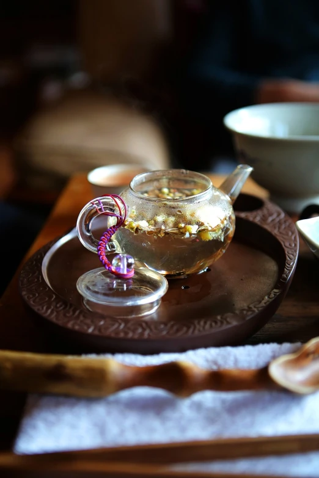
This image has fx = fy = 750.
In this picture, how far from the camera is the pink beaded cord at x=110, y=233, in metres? About 0.702 metres.
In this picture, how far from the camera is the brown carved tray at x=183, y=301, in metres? About 0.680 metres.
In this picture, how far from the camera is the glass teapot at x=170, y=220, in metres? About 0.692 metres.
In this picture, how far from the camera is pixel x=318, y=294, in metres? About 0.740 metres.
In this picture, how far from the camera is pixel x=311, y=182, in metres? About 0.891 metres.
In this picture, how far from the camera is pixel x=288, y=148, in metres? About 0.864 metres.
